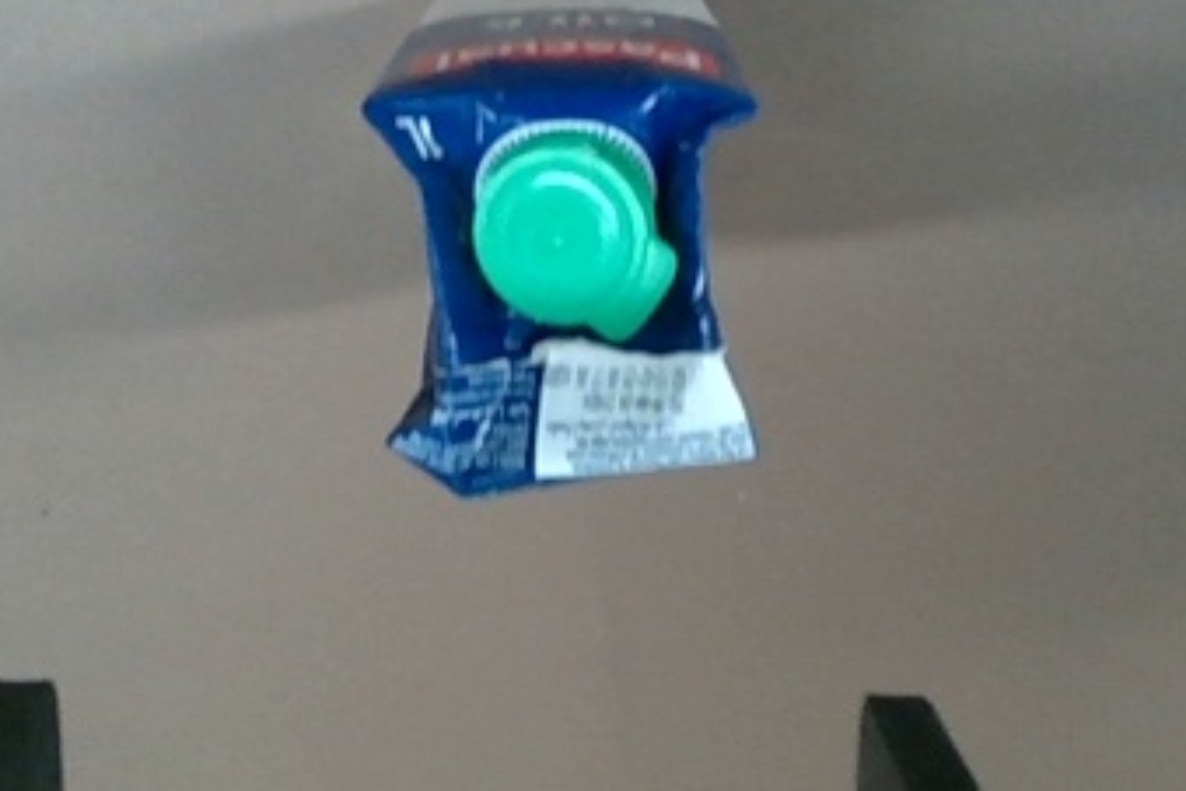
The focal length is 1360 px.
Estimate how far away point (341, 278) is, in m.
0.43
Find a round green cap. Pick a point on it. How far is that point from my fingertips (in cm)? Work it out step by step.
Where the fingertips would meet: at (461, 769), depth ≈ 16.4 cm
Round green cap: at (572, 250), depth ≈ 22.1 cm
Ahead = object depth - fingertip depth = 22.1 - 16.4 = 5.7 cm
Right of the fingertips ≈ 1.5 cm
Down from the fingertips ≈ -6.3 cm
Distance = √(ahead² + right² + down²) = √(5.7² + 1.5² + (-6.3)²) = 8.6 cm
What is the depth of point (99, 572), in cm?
46.8
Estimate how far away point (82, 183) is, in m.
0.43
